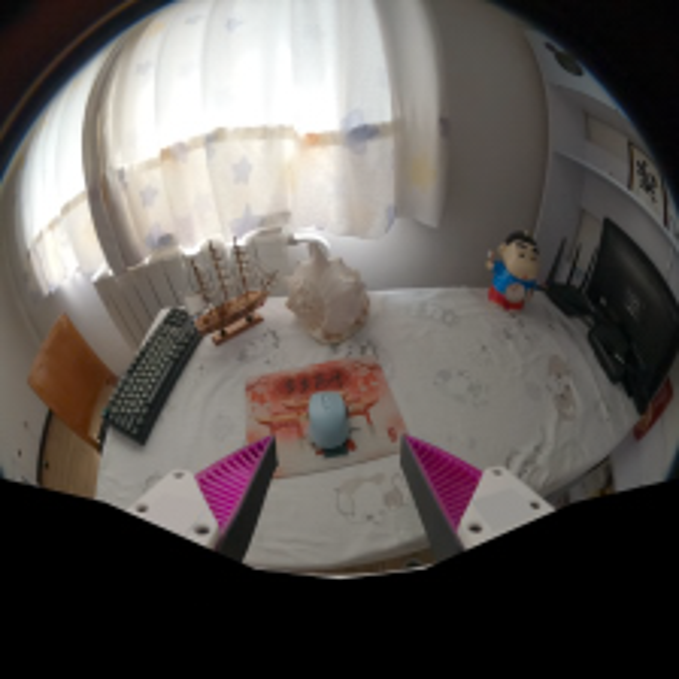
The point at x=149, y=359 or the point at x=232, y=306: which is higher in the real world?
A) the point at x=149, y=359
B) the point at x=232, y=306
B)
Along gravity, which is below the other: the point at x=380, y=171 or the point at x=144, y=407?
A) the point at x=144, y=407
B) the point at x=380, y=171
A)
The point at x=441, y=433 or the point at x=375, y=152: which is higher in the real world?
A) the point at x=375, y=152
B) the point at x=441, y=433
A)
